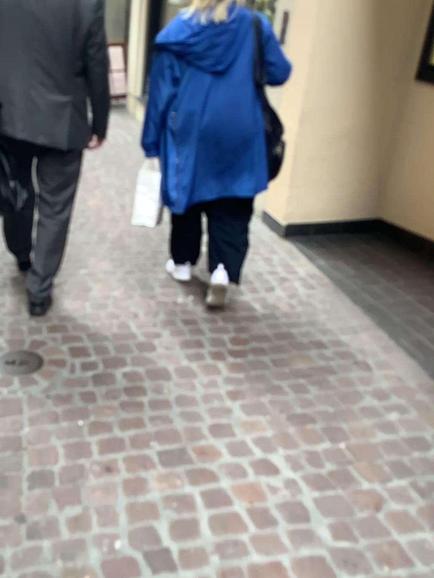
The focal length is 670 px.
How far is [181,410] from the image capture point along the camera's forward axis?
242 centimetres

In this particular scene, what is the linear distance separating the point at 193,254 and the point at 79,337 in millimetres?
913

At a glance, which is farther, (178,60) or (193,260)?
(193,260)

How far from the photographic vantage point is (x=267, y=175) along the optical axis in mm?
3119

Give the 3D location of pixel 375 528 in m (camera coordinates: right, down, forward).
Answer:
(0.45, 0.68, 1.93)

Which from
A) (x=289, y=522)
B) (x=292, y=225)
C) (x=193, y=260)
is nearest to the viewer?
(x=289, y=522)

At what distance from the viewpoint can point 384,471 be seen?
219 cm

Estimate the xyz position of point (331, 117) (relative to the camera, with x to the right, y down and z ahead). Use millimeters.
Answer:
(705, -1064, 4212)

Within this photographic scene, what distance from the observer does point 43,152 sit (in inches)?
112

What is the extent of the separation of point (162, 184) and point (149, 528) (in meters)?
1.67

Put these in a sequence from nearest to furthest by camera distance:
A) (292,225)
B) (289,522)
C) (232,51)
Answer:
(289,522) → (232,51) → (292,225)

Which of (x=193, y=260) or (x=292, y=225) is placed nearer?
(x=193, y=260)

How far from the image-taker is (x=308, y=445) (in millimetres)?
2288

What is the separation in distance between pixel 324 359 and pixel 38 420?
1.23m

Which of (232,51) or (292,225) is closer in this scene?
(232,51)

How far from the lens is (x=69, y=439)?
7.23ft

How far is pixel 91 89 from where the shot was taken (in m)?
2.79

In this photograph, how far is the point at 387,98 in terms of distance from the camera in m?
4.29

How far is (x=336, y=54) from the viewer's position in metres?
4.07

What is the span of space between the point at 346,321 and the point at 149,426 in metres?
1.29

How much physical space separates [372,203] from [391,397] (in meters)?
2.22

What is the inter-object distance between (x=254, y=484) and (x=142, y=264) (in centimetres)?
188

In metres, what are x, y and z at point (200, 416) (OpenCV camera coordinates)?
(-0.06, 0.46, 2.39)
